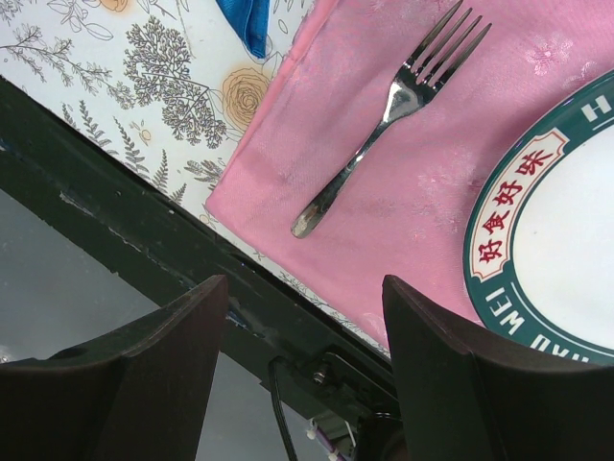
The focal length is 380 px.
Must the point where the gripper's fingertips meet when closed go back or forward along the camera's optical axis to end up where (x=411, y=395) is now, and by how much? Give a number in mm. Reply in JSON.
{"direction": "back", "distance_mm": 41}

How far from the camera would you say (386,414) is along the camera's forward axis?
0.322 m

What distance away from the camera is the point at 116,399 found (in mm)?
65

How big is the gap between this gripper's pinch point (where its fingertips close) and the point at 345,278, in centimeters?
12.1

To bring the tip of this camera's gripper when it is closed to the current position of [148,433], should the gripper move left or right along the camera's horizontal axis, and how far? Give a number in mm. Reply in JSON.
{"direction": "left", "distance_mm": 32}

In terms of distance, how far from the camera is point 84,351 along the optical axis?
0.076m

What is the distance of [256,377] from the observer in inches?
15.13

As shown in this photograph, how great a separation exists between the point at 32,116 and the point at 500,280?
0.366 m

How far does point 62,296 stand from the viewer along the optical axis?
437mm

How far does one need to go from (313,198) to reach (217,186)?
6.8 cm

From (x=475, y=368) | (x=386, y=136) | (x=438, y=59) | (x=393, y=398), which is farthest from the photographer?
(x=393, y=398)

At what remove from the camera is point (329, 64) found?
0.191 metres

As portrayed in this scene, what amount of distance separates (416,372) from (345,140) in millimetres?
143

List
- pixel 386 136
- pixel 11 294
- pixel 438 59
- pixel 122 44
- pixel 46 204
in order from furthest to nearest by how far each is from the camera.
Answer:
pixel 11 294 > pixel 46 204 > pixel 122 44 > pixel 386 136 > pixel 438 59

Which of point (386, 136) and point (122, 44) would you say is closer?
point (386, 136)

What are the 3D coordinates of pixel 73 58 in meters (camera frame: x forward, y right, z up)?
(0.257, -0.161, 0.122)

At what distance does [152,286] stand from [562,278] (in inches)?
13.03

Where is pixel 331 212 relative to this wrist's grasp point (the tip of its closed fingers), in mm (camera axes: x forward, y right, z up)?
(96, 17, 33)

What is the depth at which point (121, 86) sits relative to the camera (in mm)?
255

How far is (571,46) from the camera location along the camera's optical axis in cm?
15.9

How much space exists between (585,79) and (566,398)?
17.0cm

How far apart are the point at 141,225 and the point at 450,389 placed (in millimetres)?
303

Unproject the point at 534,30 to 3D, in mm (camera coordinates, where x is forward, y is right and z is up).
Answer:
(160, 98, 88)

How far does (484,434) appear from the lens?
0.213 feet

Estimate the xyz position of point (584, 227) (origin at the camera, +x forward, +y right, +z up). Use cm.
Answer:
(19.2, 14.3, 0.4)

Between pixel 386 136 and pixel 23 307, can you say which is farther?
pixel 23 307

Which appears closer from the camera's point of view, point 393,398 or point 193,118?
point 193,118
